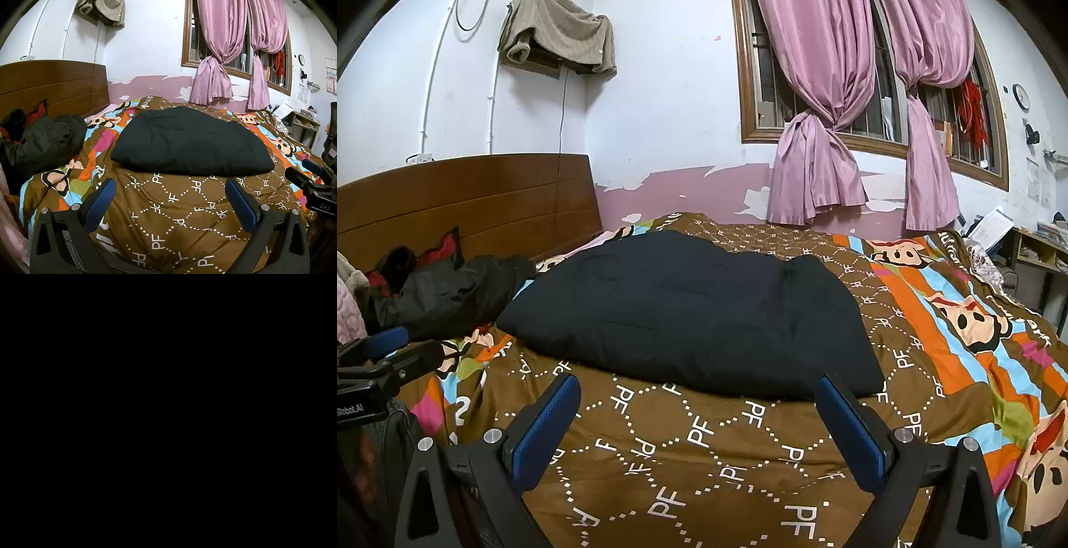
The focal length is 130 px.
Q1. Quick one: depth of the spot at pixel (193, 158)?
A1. 31.4 cm

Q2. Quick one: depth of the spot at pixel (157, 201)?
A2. 27.8 cm

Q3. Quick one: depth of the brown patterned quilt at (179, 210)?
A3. 27.2 cm

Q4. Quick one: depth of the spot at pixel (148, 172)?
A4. 33.8 cm

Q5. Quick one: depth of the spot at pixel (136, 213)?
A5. 23.4 cm

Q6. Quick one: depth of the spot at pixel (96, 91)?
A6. 103.2 cm

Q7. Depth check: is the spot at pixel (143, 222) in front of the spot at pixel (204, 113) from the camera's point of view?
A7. yep

